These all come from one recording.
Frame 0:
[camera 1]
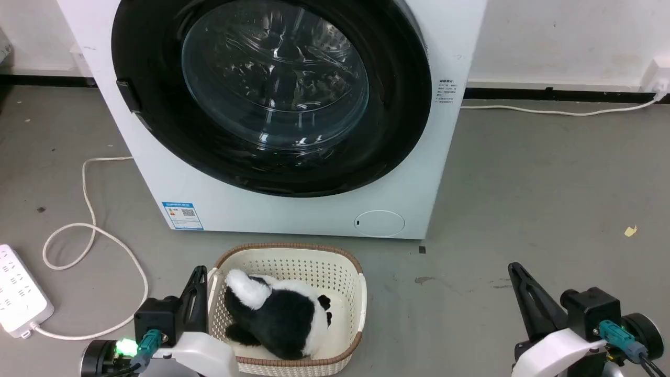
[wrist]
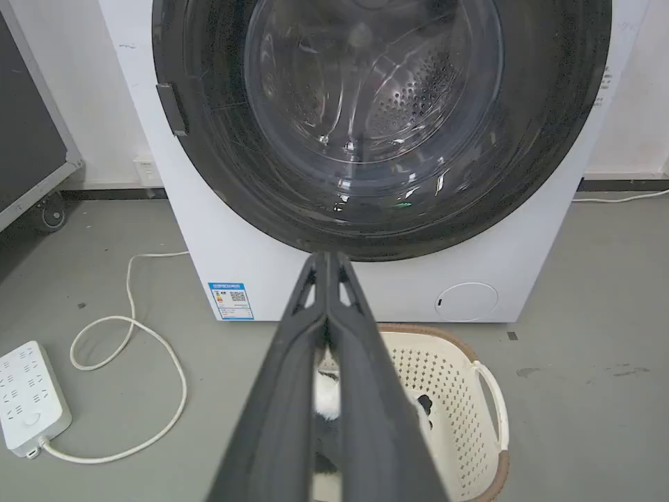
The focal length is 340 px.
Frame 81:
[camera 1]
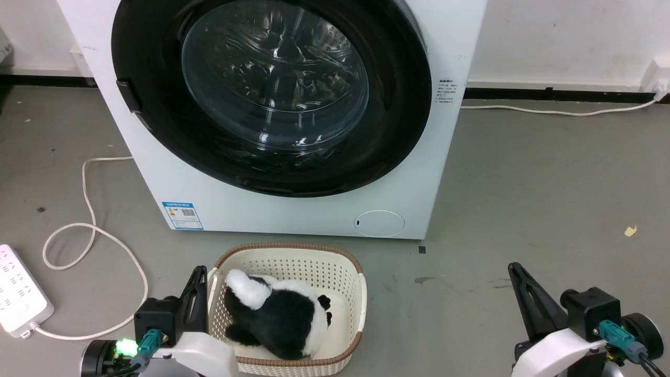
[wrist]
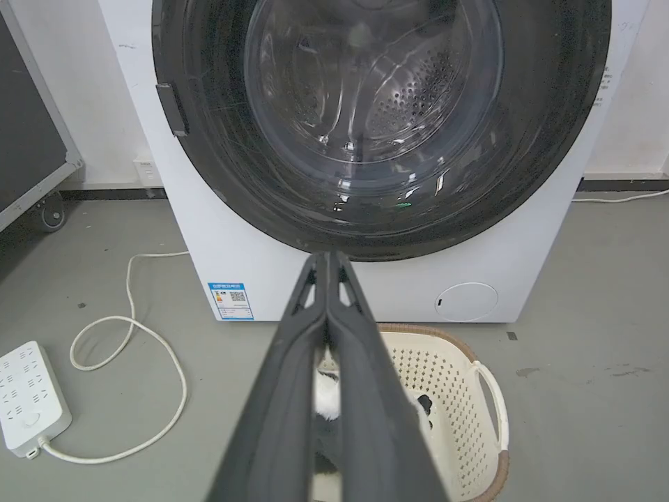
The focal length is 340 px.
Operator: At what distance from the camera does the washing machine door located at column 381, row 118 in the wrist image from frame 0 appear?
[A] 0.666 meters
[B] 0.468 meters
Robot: [B] 0.468 meters
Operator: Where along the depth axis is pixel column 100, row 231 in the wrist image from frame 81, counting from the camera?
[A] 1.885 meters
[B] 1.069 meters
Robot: [B] 1.069 meters
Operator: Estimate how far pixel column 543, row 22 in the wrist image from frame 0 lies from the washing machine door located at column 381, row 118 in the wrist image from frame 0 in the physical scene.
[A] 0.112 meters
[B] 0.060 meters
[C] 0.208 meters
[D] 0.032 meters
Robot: [C] 0.208 meters
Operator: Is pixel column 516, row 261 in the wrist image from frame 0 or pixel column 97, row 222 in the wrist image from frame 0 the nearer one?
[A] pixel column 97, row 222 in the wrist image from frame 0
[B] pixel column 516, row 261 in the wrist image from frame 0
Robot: [B] pixel column 516, row 261 in the wrist image from frame 0
